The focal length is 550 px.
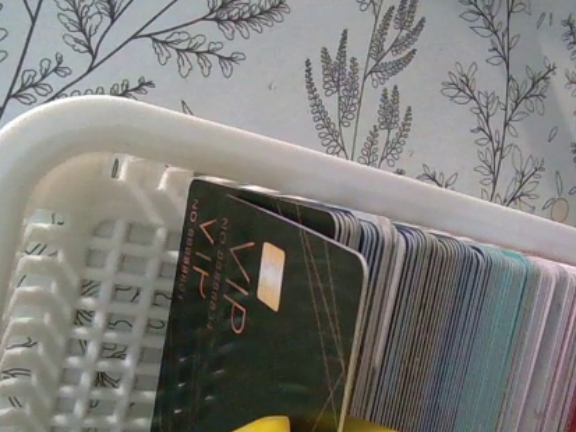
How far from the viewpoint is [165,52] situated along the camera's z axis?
131 mm

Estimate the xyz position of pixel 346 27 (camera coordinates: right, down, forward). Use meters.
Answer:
(0.016, -0.051, 0.149)

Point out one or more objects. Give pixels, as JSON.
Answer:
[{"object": "black card marked VIP", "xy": [258, 322]}, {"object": "credit cards", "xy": [523, 350]}, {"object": "white slotted tray", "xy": [21, 183]}]

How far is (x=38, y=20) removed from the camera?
0.392 feet

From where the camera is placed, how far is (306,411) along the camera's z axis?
7.8cm

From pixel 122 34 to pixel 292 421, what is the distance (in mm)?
94

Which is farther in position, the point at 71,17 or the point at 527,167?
the point at 527,167

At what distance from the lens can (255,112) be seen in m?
0.142

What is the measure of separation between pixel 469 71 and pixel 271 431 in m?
0.129

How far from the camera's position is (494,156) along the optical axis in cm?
17.6

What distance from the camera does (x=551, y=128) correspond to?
185 millimetres

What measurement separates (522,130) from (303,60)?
8.2 cm

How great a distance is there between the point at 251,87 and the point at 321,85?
0.020 metres

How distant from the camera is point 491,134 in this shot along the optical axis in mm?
174

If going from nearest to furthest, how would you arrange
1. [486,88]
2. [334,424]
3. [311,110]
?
[334,424]
[311,110]
[486,88]

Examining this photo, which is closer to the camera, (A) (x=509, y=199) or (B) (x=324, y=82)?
(B) (x=324, y=82)

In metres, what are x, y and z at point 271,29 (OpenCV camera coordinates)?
(-0.004, -0.047, 0.140)

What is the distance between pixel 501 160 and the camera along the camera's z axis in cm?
17.7
